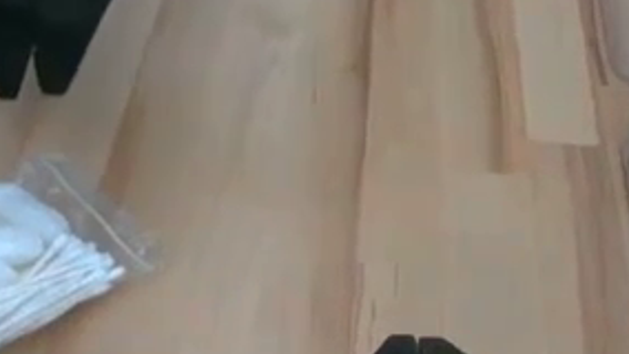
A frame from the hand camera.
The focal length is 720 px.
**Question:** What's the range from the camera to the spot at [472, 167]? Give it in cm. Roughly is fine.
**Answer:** Roughly 40 centimetres from the viewpoint.

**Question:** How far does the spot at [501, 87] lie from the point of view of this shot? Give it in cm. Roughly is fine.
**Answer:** Somewhere near 43 centimetres.

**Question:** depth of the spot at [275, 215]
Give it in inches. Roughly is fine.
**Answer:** I'd say 15 inches.

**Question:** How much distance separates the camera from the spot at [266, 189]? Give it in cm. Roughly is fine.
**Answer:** It's roughly 39 centimetres from the lens.

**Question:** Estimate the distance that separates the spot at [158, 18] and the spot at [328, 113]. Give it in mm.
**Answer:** I get 134 millimetres.

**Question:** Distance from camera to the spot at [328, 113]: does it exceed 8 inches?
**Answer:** yes

